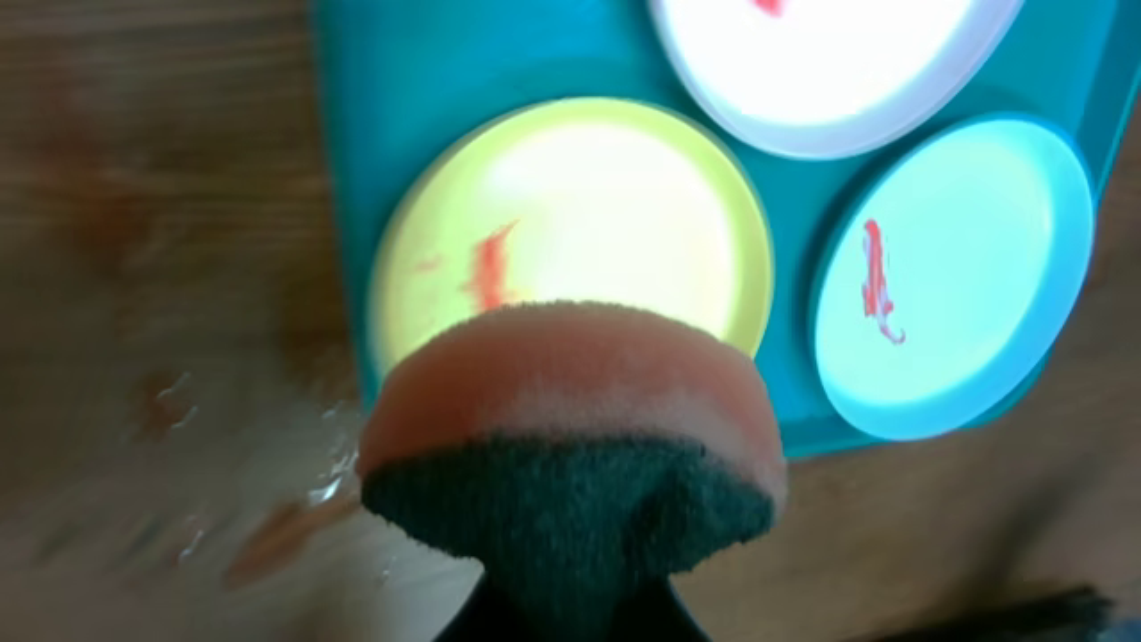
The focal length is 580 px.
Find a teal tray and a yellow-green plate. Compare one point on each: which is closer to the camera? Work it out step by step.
Teal tray: pixel (434, 63), depth ~ 23.2 cm
Yellow-green plate: pixel (589, 204), depth ~ 27.0 cm
Depths: 23.2 < 27.0
Closer: teal tray
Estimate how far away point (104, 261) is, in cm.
22.6
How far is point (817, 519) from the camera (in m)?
0.395
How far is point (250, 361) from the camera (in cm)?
25.5
